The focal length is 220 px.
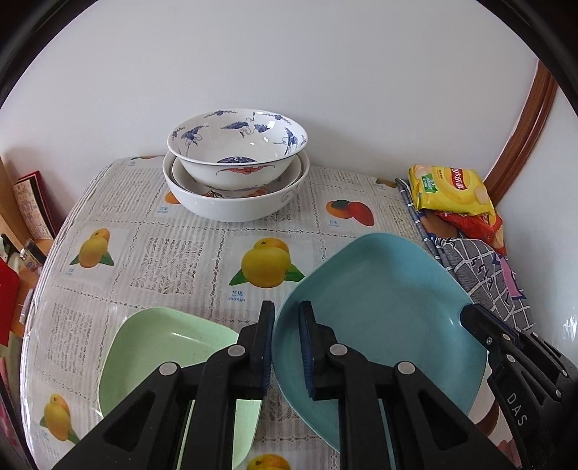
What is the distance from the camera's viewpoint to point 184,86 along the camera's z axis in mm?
266

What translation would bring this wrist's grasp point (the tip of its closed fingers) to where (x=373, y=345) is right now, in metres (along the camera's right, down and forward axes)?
(0.060, 0.029, 0.002)

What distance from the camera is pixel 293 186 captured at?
0.242 meters

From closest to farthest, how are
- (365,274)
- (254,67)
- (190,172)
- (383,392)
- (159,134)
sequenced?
(383,392), (365,274), (190,172), (254,67), (159,134)

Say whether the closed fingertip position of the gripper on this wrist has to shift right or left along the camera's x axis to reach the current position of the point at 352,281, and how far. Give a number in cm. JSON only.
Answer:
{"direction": "right", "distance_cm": 4.8}

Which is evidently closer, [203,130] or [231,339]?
[231,339]

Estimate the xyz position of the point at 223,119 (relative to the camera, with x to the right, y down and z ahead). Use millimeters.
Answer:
(-98, -208, 295)

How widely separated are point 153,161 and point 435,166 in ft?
1.799

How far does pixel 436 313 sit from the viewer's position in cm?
14.1

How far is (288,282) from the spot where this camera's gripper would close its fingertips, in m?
0.118

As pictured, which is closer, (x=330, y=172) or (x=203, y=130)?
(x=203, y=130)

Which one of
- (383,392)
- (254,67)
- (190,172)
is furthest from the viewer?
(254,67)

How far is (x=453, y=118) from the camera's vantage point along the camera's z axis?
309mm

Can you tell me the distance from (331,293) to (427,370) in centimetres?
9.8

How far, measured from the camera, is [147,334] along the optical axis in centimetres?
17.4

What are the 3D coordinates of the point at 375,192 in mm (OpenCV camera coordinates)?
(171, -112, 387)

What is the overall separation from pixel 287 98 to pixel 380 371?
385mm

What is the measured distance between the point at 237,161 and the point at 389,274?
0.887 ft

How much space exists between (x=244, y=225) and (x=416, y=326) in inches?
9.07

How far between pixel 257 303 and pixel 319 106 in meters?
0.329

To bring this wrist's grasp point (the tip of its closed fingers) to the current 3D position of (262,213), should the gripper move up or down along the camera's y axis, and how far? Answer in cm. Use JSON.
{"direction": "up", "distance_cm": 8.0}

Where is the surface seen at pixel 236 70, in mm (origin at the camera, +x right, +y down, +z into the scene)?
(-79, -289, 261)

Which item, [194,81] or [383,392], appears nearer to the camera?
[383,392]

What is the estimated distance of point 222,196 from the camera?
0.242 m

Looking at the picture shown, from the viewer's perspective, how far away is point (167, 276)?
0.226m

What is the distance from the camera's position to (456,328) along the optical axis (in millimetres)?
131

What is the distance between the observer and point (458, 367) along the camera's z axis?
11.2 cm
